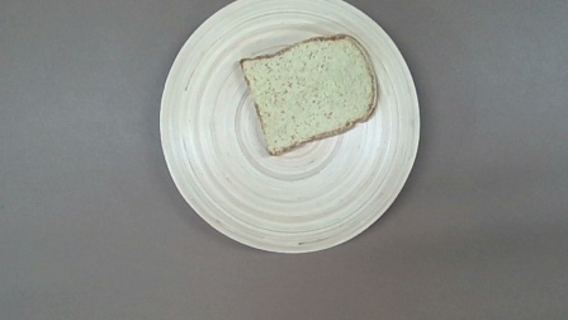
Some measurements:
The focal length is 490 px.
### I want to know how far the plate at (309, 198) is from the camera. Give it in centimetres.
60.7cm

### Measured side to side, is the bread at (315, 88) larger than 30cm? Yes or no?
no

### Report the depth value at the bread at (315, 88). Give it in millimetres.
572mm

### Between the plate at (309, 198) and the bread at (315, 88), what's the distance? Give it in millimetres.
132mm

